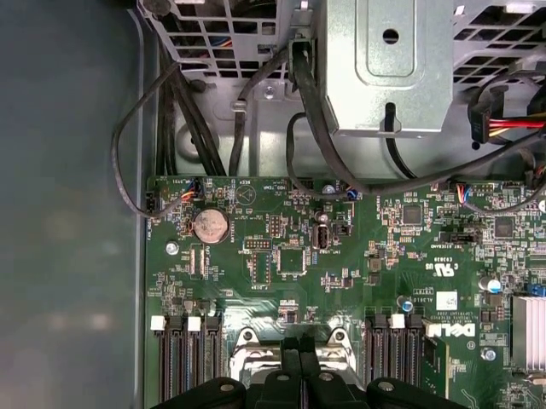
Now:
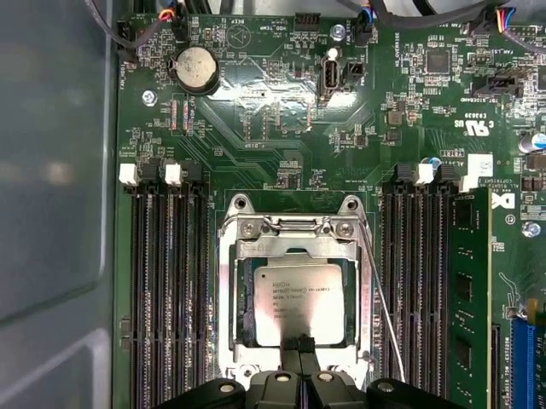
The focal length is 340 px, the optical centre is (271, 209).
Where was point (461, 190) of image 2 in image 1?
[427, 333]
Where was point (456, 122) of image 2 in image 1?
[427, 265]
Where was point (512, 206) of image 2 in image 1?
[472, 334]
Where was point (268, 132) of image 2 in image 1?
[270, 276]
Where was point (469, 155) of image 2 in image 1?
[437, 292]
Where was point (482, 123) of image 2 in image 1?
[448, 265]
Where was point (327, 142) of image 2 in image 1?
[319, 284]
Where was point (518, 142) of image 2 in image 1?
[478, 281]
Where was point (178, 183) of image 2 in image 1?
[198, 330]
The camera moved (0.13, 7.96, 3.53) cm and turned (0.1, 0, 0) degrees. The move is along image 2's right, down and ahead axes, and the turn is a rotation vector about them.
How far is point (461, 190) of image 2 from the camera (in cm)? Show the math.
Match in image 1: (427, 333)
Lens distortion: small
Without the rotation = (427, 333) rotated by (-0.1, 0, 0) degrees = (427, 334)
Shift in y = 334 - 190 = 144 px
Pixels from centre = 334 - 209 = 125 px
Depth = (focal length * move down - pixels from centre * move ahead) / shift = (340 * 7.96 - 125 * 3.53) / 144 = (2706.4 - 441.25) / 144 = 2265.15 / 144 = 15.7 cm
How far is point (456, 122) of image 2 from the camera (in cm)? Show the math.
Match in image 1: (427, 265)
Lens distortion: small
Without the rotation = (427, 265) rotated by (-0.1, 0, 0) degrees = (427, 266)
Shift in y = 266 - 122 = 144 px
Pixels from centre = 266 - 209 = 57 px
Depth = (focal length * move down - pixels from centre * move ahead) / shift = (340 * 7.96 - 57 * 3.53) / 144 = (2706.4 - 201.21) / 144 = 2505.19 / 144 = 17.4 cm
